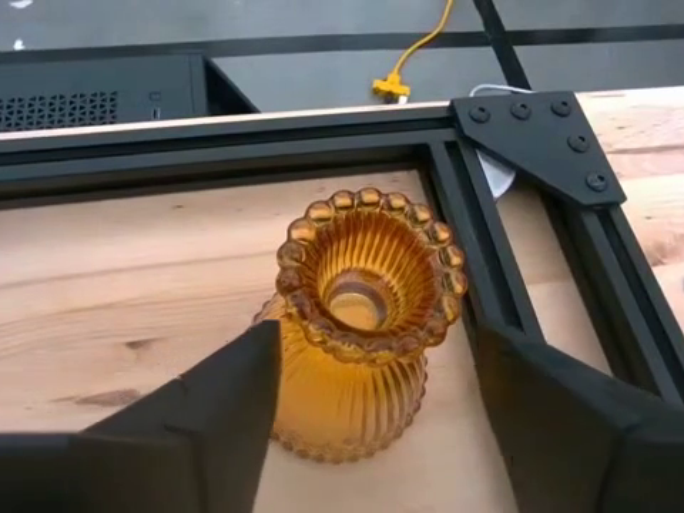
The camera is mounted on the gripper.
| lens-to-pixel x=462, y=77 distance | 1.404 m |
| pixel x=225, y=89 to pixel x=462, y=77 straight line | 1.125 m |
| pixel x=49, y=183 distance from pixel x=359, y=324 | 0.144 m |
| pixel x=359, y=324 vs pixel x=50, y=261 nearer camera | pixel x=359, y=324 |
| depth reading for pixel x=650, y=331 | 0.177 m |
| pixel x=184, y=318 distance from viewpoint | 0.176 m |
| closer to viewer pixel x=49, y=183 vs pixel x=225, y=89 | pixel x=49, y=183 |
